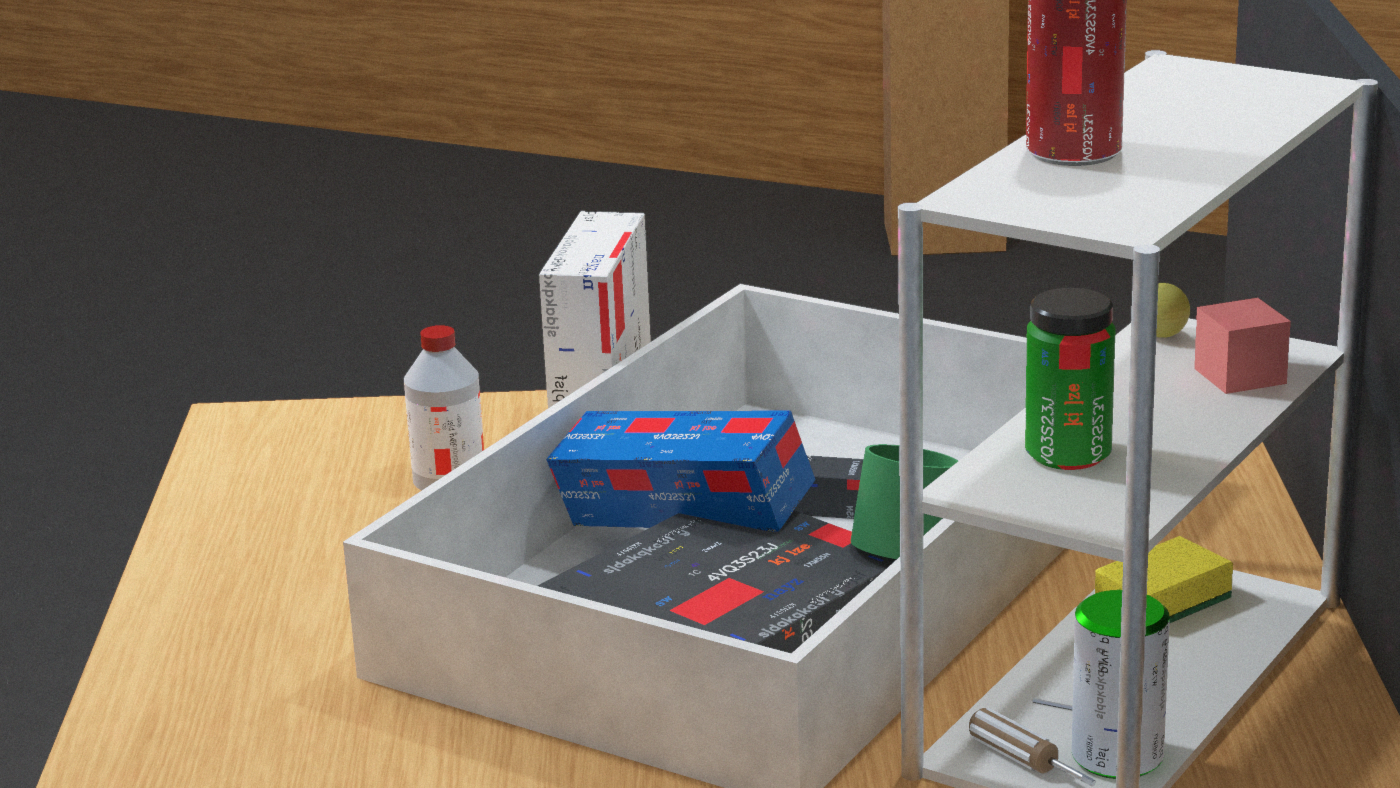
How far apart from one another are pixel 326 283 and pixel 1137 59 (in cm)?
168.1

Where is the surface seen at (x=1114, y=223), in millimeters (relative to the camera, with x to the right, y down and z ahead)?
(266, -109, 1668)

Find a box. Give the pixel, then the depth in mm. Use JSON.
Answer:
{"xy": [682, 468], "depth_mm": 2114}

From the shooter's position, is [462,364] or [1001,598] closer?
[1001,598]

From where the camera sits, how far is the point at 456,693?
1991mm

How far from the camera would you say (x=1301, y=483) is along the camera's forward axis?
222.9 centimetres

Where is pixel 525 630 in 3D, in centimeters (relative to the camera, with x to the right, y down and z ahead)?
(-12.9, 17.5, 192.8)

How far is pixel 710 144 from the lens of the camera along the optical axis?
18.671ft

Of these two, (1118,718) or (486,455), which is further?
(486,455)

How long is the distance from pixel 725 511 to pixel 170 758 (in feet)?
1.593

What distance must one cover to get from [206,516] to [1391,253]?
105.4 centimetres

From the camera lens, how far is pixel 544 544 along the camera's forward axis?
222.8 cm

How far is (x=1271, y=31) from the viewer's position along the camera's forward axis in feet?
7.471

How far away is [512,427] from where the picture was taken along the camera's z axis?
2469mm

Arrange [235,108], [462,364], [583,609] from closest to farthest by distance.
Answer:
[583,609], [462,364], [235,108]

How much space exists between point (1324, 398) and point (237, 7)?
436.7 centimetres

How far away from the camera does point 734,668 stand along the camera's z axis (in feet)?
6.013

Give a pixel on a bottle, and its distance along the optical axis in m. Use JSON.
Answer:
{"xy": [441, 408], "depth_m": 2.307}

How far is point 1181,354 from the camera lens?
2.010m
